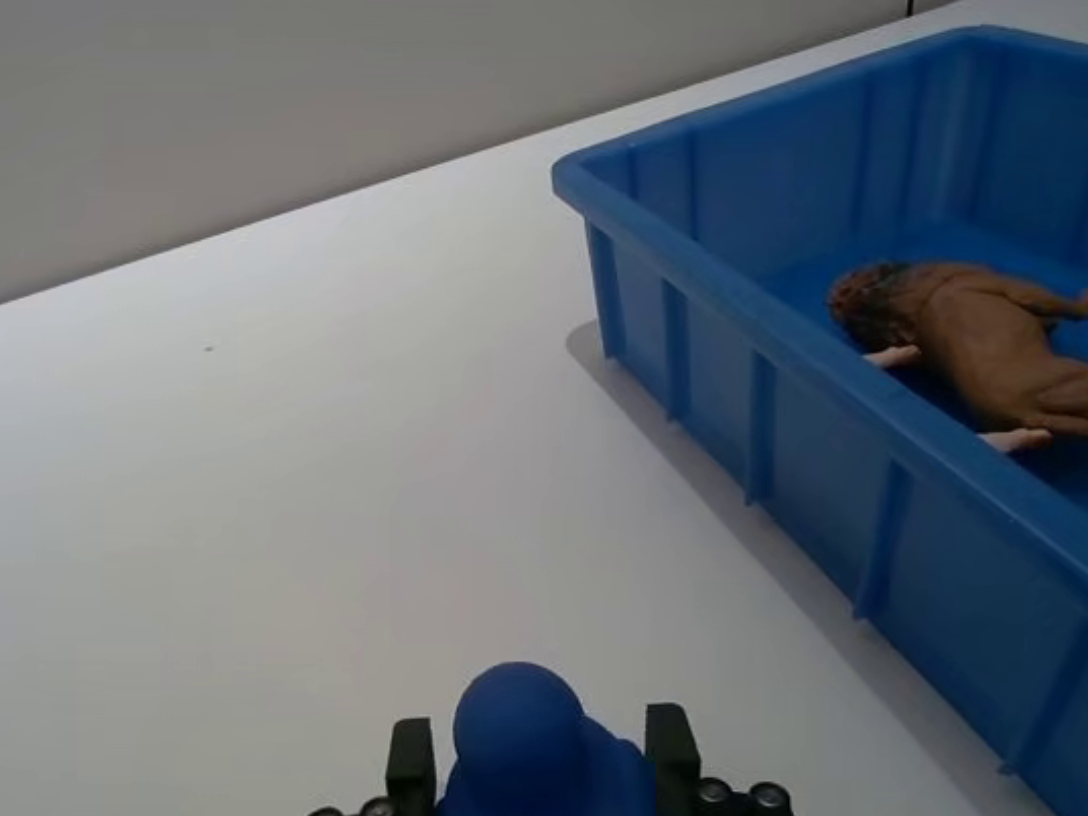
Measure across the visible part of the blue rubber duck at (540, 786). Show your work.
Actual size ≈ 4.1 cm
Opposite edges: (445, 789), (654, 784)
Size in pixels = sqrt((654 - 445)^2 + (789 - 784)^2) = 209 px
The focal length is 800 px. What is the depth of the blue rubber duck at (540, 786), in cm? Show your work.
Depth = focal length * actual size / size in pixels = 800 * 4.1 / 209 = 15.7 cm
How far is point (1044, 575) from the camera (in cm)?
11.9
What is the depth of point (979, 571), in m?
0.144
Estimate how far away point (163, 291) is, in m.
0.396
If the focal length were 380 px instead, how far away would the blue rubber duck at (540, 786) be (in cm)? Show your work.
Depth = focal length * actual size / size in pixels = 380 * 4.1 / 209 = 7.5 cm
